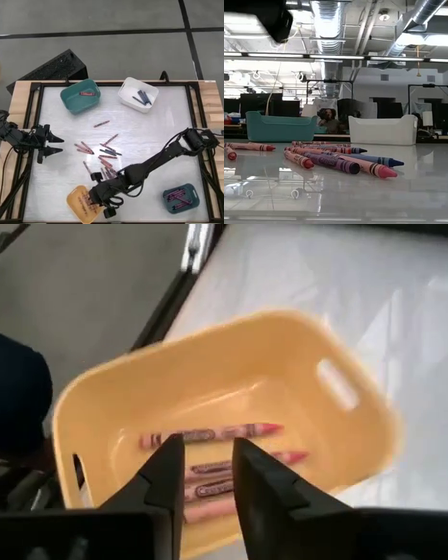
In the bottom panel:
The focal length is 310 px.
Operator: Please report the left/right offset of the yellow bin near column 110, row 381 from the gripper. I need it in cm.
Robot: left 4.9 cm
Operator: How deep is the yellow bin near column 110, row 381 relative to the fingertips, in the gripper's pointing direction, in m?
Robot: 0.072 m
